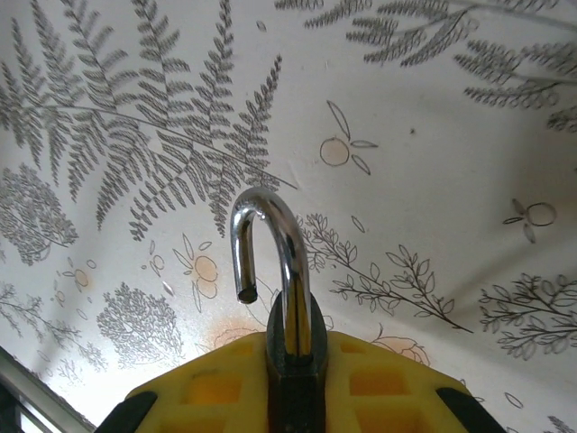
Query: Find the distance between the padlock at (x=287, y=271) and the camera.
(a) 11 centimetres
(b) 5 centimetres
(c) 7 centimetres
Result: c
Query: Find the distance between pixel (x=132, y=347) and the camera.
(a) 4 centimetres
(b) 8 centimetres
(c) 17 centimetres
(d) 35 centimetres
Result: c
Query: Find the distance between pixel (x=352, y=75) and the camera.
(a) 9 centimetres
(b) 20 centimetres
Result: a
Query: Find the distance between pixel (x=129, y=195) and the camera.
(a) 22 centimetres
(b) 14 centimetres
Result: b
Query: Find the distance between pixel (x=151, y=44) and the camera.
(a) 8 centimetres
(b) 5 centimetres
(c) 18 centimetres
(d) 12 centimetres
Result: d
